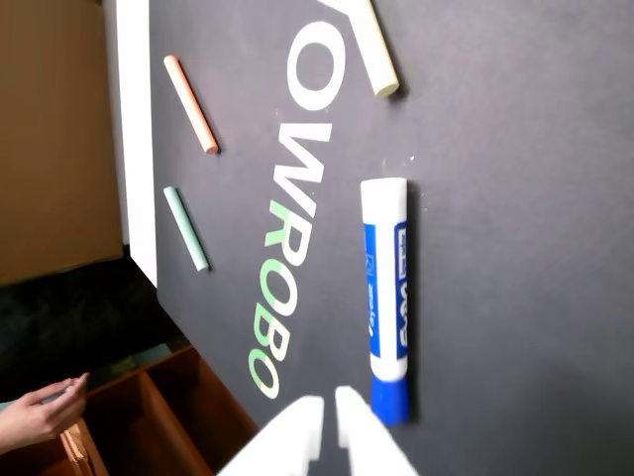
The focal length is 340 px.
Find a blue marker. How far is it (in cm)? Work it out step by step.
Position in the image: (383, 195)
Edge pixels: (368, 301), (406, 301)
Size in pixels = 406 - 368 = 38 px
Real size ≈ 1.6 cm
Distance = focal length × real size / size in pixels = 340 × 1.6 / 38 = 14.3 cm
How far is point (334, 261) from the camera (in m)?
0.183
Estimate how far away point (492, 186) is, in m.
0.122
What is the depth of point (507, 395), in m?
0.134
